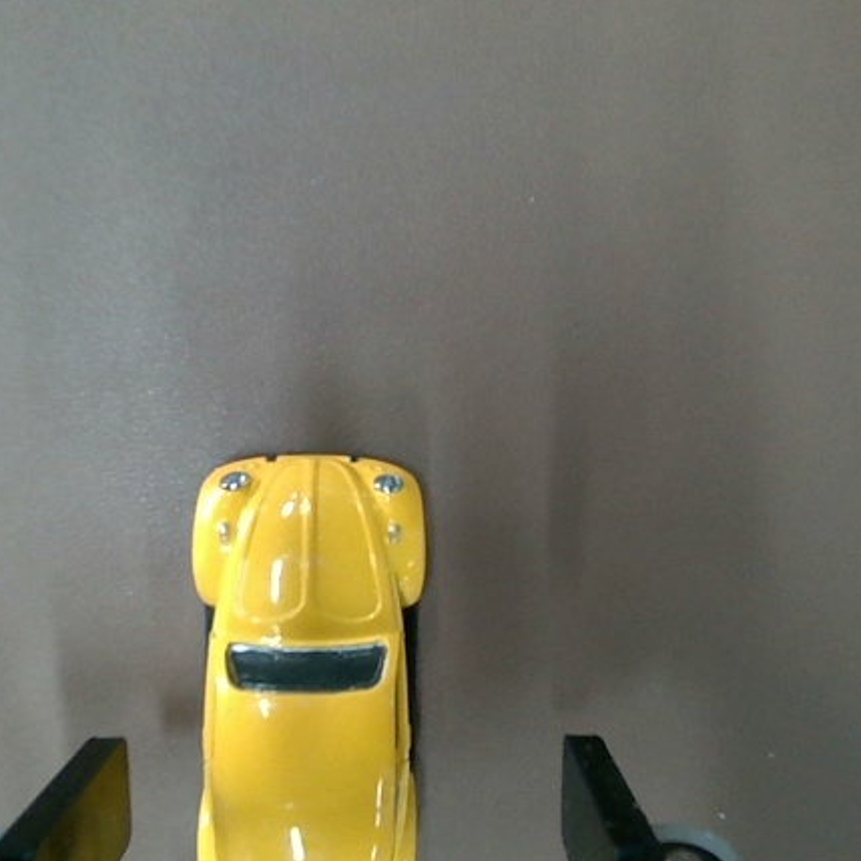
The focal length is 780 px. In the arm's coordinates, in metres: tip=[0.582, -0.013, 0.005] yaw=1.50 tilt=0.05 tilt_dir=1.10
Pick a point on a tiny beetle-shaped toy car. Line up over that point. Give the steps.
Tiny beetle-shaped toy car: at (308, 703)
Where the gripper would land: (346, 754)
Offset right in the picture: about -0.006 m
Offset up in the picture: about 0.018 m
Picture right, in the arm's axes = (cos(yaw), sin(yaw)) = (cos(1.50), sin(1.50)) = (0.071, 0.997)
Picture up, in the arm's axes = (-sin(yaw), cos(yaw)) = (-0.997, 0.071)
Move = offset right * picture right + offset up * picture up = -0.006 * (0.071, 0.997) + 0.018 * (-0.997, 0.071) = (-0.018, -0.005) m
New position = tip + move = (0.582, -0.013) + (-0.018, -0.005) = (0.564, -0.018) m
Length of the move = sqrt((-0.018)^2 + (-0.005)^2) = 0.019 m
Lined up before moving (within 0.02 m)? 0.019 < 0.02, so yes
